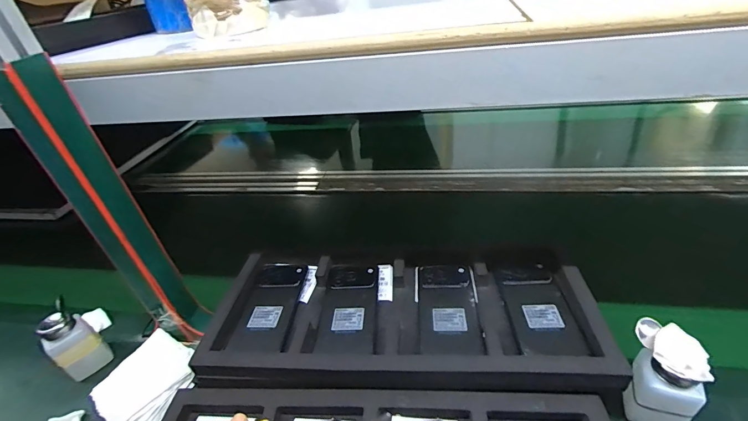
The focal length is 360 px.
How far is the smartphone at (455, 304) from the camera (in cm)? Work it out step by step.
Edges: (451, 264), (451, 354)
Real size across the view ≈ 11.8 cm
Apparent size = 354 − 264 = 90 px
Depth = focal length × real size / apparent size = 360 × 11.8 / 90 = 47.2 cm
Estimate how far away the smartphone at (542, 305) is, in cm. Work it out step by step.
Edges: (493, 272), (592, 354)
Real size across the view ≈ 16.3 cm
Apparent size = √((592 − 493)² + (354 − 272)²) = 129 px
Depth = focal length × real size / apparent size = 360 × 16.3 / 129 = 45.5 cm
